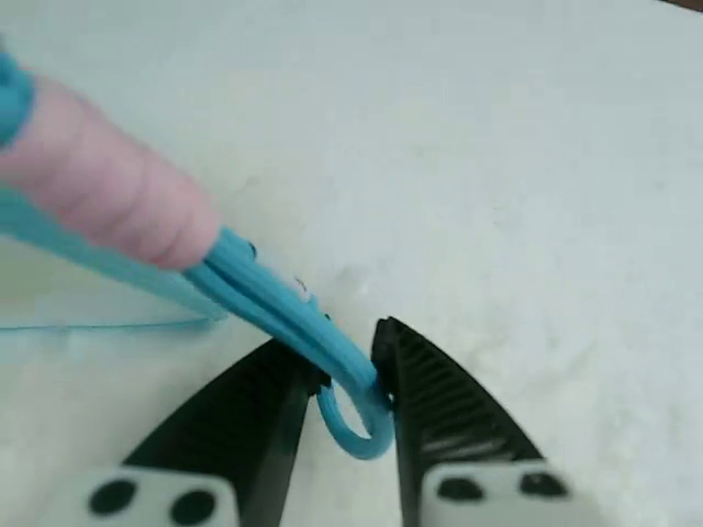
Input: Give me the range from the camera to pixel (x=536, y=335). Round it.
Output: approx. 19 centimetres
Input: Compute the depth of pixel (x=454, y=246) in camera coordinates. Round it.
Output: approx. 21 centimetres
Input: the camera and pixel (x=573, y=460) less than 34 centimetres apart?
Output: yep
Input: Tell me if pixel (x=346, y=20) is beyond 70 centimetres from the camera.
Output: nope
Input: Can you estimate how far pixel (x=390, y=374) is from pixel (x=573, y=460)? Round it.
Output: approx. 9 centimetres
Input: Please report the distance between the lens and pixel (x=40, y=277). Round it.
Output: approx. 21 centimetres
